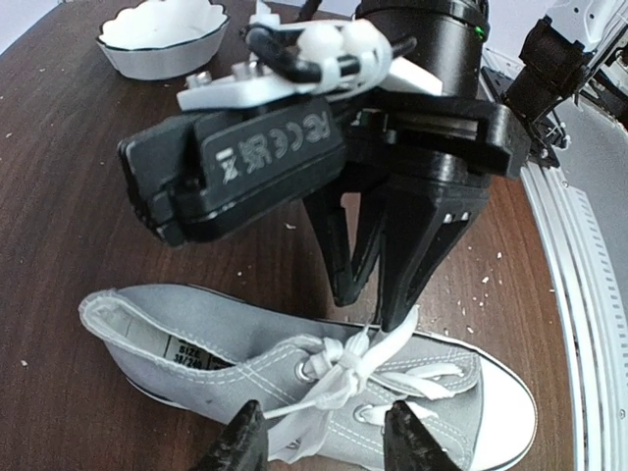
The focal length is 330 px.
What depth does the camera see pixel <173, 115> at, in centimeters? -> roughly 25.5cm
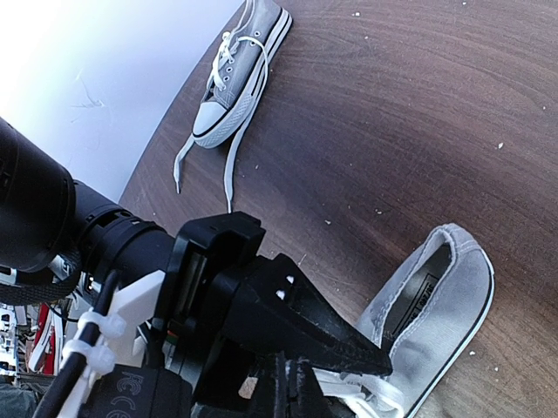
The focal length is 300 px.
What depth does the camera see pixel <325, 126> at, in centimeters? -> roughly 29.3cm
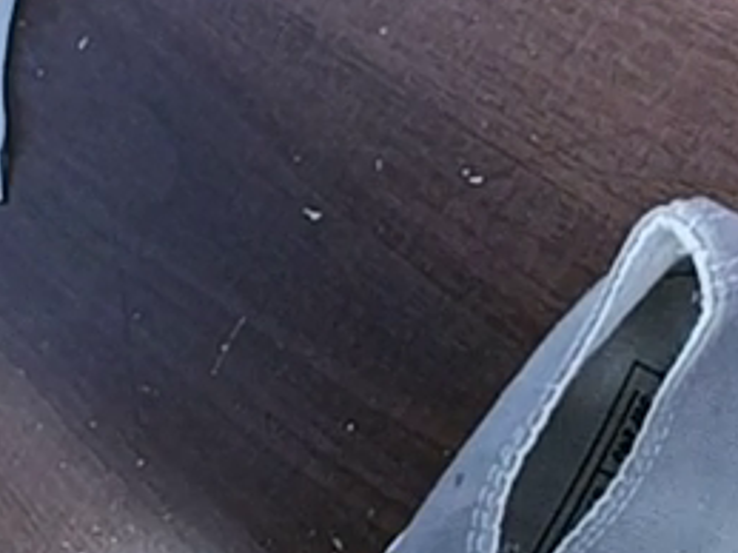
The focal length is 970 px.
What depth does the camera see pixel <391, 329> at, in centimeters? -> roughly 25.1cm
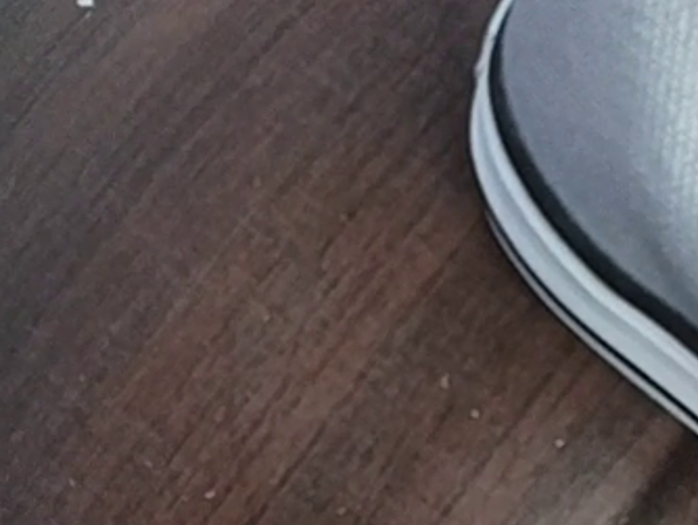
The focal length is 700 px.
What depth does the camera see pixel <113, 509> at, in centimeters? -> roughly 10.3cm
